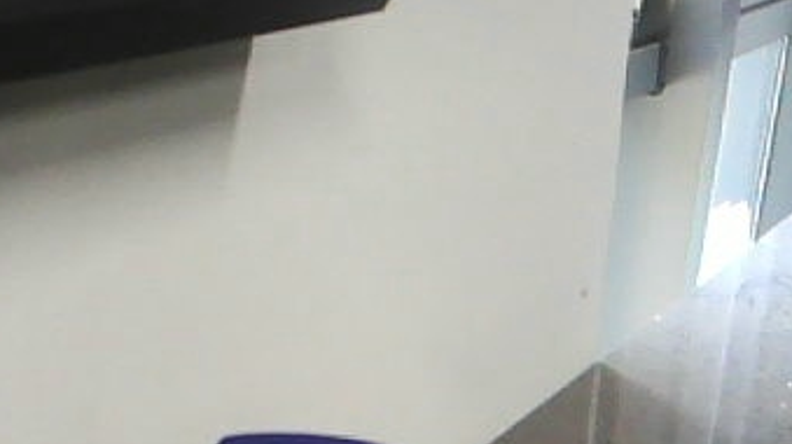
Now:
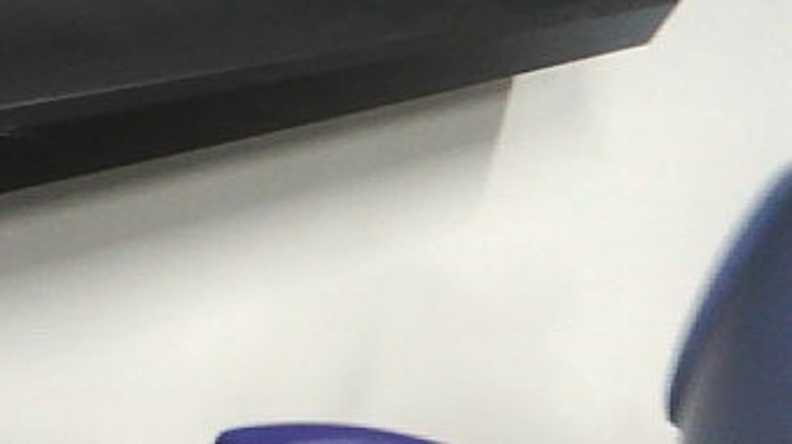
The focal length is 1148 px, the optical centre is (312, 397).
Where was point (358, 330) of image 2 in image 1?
[82, 330]
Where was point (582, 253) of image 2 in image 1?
[349, 238]
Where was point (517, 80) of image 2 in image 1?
[254, 47]
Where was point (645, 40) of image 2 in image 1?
[381, 6]
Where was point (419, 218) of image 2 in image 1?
[148, 203]
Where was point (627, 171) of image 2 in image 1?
[393, 149]
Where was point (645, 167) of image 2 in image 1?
[414, 144]
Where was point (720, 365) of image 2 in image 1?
moved
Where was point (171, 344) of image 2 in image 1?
out of view
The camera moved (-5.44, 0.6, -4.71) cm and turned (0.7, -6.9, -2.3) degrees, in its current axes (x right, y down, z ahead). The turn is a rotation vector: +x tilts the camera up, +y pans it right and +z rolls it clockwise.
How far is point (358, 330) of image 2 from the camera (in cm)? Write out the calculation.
Match in image 1: (82, 330)
Lens distortion: small
Corrected for the turn = (82, 330) rotated by (-0.7, 6.9, 2.3) degrees = (226, 339)
Disparity in x = 226 - 358 = -132 px
Pixels from centre = 226 - 312 = -86 px
Depth = (focal length · move right - pixels from centre · move ahead) / disparity = (1148 · (-5.44) - (-86) · (-4.71)) / (-132) = (-6245.12 - 405.06) / (-132) = -6650.18 / (-132) = 50.4 cm
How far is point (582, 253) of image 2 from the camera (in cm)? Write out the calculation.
Match in image 1: (349, 238)
Lens distortion: small
Corrected for the turn = (349, 238) rotated by (-0.7, 6.9, 2.3) degrees = (495, 255)
Disparity in x = 495 - 582 = -87 px
Pixels from centre = 495 - 312 = 183 px
Depth = (focal length · move right - pixels from centre · move ahead) / disparity = (1148 · (-5.44) - 183 · (-4.71)) / (-87) = (-6245.12 - (-861.93)) / (-87) = -5383.19 / (-87) = 61.9 cm
